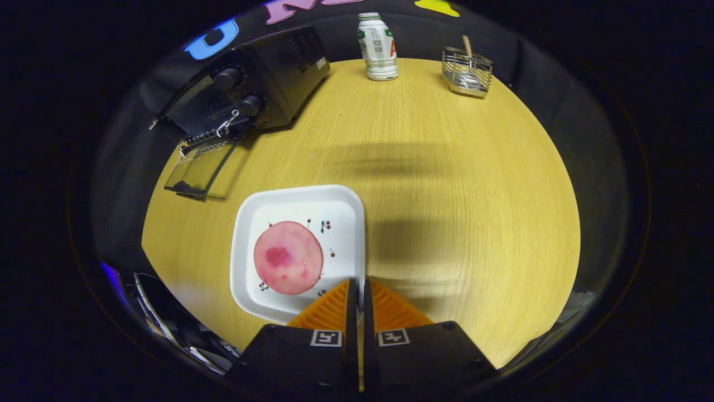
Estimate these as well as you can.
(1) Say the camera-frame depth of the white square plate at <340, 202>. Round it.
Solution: Depth: 19 cm.
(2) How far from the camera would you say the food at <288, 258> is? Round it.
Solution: About 17 cm from the camera.
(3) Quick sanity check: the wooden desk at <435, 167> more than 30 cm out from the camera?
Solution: No
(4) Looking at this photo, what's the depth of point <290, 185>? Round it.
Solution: That's 21 cm.
